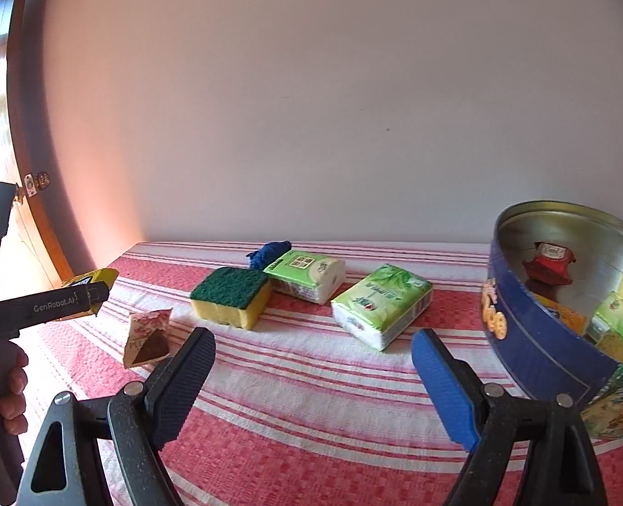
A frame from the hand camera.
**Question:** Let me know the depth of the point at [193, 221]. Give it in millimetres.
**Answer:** The depth is 462 mm.

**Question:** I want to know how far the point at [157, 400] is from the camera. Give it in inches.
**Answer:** Close to 2.5 in.

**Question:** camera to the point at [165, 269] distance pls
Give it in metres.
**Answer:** About 0.371 m from the camera.

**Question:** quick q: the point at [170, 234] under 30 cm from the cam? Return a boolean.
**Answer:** False

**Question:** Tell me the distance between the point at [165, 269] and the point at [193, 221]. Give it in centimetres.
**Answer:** Somewhere around 12.1 cm.

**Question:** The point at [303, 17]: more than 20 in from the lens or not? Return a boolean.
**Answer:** False

